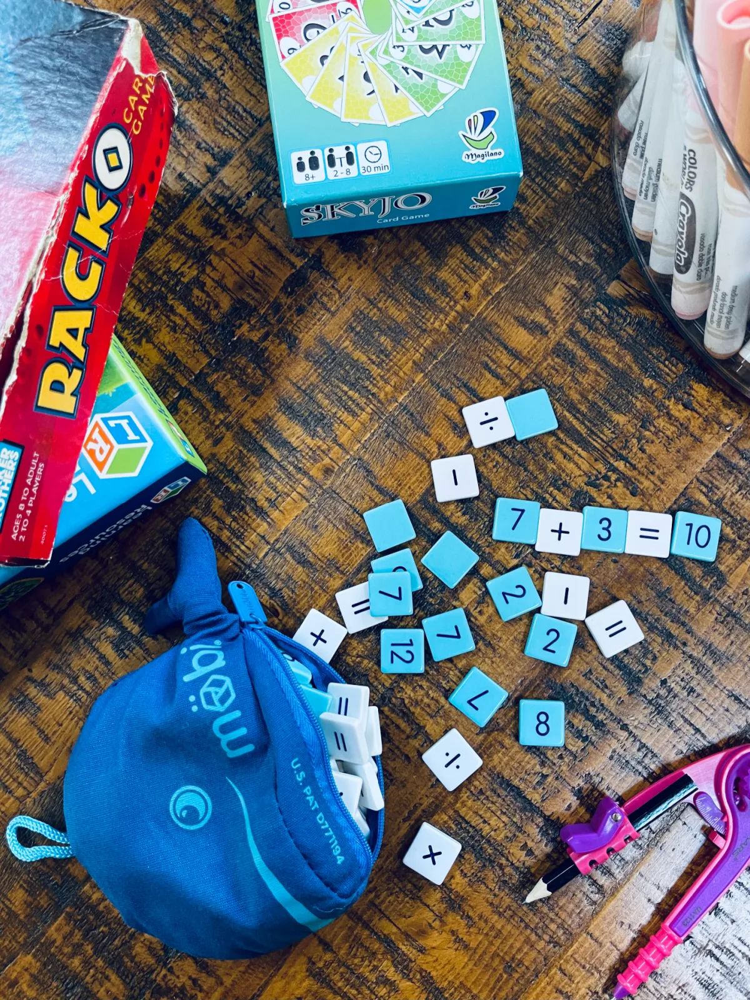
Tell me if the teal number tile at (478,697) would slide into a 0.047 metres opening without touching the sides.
yes
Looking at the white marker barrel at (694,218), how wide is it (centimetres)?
1.4 centimetres
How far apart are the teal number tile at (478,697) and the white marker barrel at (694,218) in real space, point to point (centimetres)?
21.2 centimetres
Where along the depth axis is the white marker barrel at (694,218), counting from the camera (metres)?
0.411 metres
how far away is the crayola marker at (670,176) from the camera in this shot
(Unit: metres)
0.412 metres
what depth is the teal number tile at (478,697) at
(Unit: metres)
0.473 metres
